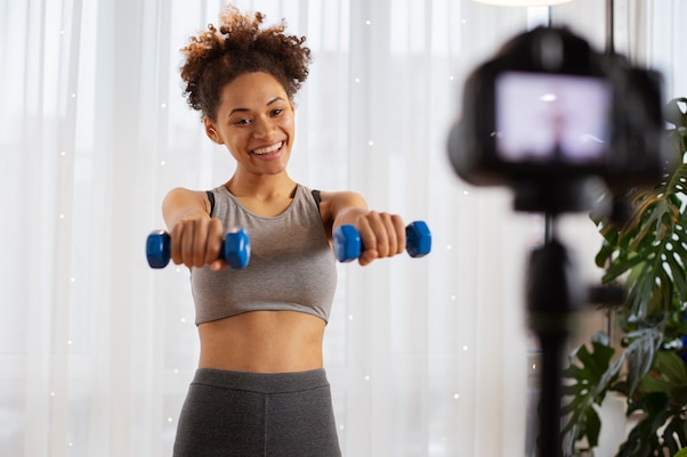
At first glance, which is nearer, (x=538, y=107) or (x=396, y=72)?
(x=538, y=107)

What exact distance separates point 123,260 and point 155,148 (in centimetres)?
35

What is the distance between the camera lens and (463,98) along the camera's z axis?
363 millimetres

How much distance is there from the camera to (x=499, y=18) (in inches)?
108

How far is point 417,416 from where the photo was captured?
2682 millimetres

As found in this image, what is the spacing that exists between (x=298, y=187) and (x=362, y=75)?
52.6 inches

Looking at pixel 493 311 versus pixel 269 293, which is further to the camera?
pixel 493 311

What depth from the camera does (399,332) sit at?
8.78ft

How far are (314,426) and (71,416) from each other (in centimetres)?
156

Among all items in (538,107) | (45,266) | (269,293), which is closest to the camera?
(538,107)

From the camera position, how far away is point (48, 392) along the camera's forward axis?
2536mm

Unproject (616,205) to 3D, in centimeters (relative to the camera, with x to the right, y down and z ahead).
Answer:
(13, -1, 40)

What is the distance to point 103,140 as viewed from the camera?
8.46 ft

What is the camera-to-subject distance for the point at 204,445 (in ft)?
4.03

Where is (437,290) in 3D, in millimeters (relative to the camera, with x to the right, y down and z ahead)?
(300, 196, 2705)

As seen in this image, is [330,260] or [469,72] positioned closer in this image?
[469,72]

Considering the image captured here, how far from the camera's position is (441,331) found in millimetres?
2712

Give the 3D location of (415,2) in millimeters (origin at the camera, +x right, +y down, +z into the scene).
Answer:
(231, -720, 2707)

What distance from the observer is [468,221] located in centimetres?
271

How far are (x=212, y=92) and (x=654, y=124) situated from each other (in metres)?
1.05

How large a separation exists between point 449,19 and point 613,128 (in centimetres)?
247

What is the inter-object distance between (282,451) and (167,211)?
0.39 m

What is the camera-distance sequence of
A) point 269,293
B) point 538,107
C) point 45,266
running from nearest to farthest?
point 538,107 < point 269,293 < point 45,266
